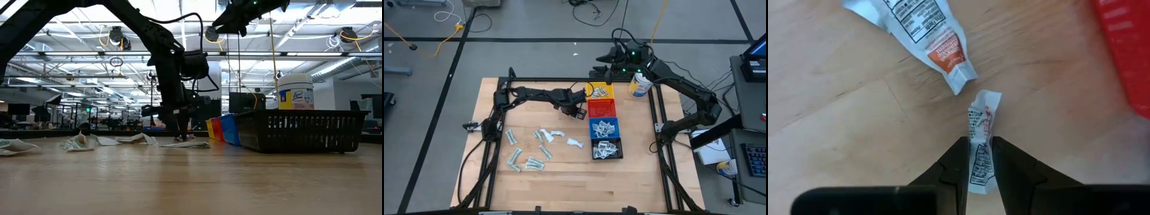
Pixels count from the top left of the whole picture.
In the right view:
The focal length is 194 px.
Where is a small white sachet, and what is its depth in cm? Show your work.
Location: (980, 143)
Edge pixels: (980, 193), (985, 89)
Size in pixels = √((985 - 980)² + (193 - 89)²) = 104 px
True size ≈ 5.6 cm
Distance = focal length · true size / size in pixels = 194 · 5.6 / 104 = 10.4 cm
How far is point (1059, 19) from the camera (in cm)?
10.0
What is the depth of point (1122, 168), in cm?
12.0
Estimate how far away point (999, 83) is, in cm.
10.1
